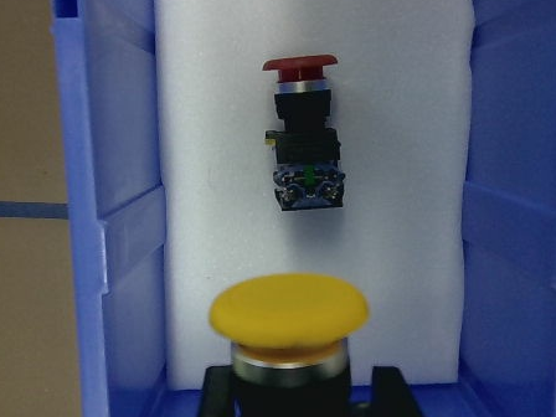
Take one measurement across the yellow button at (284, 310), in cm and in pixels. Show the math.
Physical size: about 3.9 cm
Endpoints: (211, 310), (367, 310)
Size in pixels = 367 - 211 = 156 px
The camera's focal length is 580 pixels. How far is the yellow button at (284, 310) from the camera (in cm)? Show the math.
Distance from the camera = focal length * physical size / size in pixels = 580 * 3.9 / 156 = 14.5 cm
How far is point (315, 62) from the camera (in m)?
0.28
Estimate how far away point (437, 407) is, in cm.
31.9
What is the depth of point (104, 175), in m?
0.23
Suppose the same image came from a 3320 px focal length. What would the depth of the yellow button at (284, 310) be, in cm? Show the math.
Distance from the camera = focal length * physical size / size in pixels = 3320 * 3.9 / 156 = 83.0 cm
